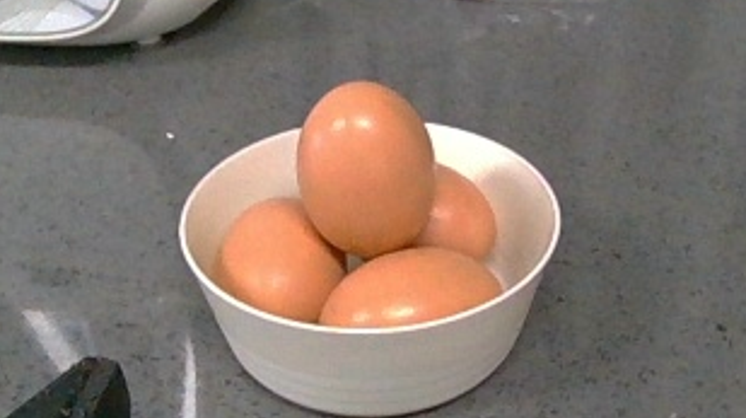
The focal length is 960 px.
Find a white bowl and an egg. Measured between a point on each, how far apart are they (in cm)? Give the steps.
White bowl: at (404, 368), depth ≈ 27.3 cm
Egg: at (365, 151), depth ≈ 28.7 cm
Offset in the image plane ≈ 6.3 cm
Depth offset = 28.7 − 27.3 = 1.4 cm
Straight-line distance = √(offset in the image plane² + depth offset²) = √(6.3² + 1.4²) = 6.5 cm
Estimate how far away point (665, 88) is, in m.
0.494
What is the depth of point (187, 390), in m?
0.304
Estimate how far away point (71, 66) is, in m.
0.513
